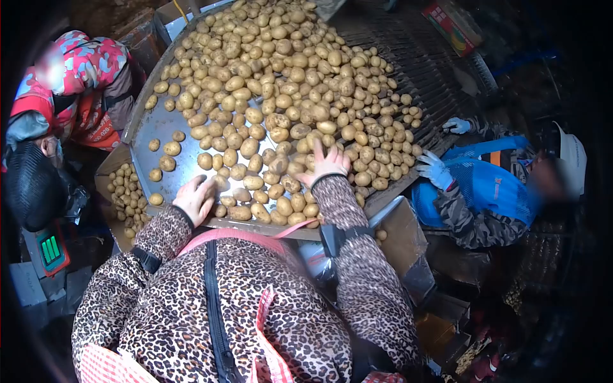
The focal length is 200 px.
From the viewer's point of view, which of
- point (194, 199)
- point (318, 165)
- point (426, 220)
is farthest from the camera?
point (426, 220)

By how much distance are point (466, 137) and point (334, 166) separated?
2.338 feet

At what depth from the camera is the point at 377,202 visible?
0.550 m

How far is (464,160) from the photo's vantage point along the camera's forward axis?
1.727ft

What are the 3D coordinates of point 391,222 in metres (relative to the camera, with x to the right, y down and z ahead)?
(0.377, 0.117, 0.762)

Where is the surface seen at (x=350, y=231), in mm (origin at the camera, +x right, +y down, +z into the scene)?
(100, 76, 386)

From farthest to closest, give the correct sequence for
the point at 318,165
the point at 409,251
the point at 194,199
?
the point at 409,251, the point at 318,165, the point at 194,199

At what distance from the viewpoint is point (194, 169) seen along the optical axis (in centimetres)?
50.3

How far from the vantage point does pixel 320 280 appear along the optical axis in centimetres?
51.1

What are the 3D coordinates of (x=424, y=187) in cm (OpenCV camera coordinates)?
(51.0, -2.6, 70.4)

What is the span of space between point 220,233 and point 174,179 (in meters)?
0.243

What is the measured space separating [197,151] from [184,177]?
0.274 ft

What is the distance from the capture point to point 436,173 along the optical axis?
0.506 meters

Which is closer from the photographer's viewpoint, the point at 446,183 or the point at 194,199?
the point at 194,199

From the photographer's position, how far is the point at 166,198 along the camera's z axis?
47.6 cm

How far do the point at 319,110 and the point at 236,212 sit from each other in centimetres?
33.7

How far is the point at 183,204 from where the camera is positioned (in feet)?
1.236

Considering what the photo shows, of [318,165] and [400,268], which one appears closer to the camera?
[318,165]

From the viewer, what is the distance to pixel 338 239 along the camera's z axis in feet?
1.246

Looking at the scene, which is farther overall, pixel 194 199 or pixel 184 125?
pixel 184 125

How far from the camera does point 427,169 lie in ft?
1.723

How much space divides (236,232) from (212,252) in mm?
156

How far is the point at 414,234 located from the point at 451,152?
0.374 m
